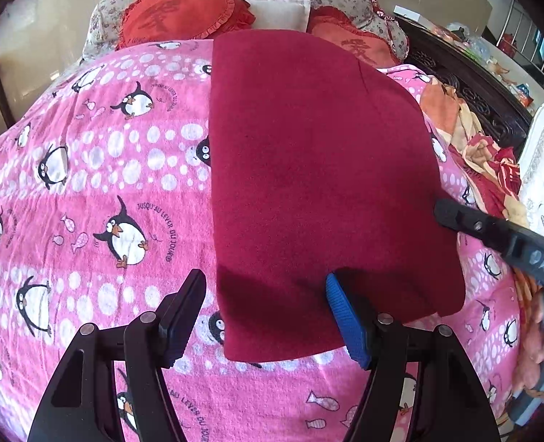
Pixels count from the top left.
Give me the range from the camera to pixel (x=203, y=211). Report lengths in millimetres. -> 166
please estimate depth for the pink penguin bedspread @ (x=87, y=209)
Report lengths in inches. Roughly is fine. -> 6
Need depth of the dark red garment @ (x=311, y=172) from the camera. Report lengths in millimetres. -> 124
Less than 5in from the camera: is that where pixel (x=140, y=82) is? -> no
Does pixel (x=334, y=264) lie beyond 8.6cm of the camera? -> yes
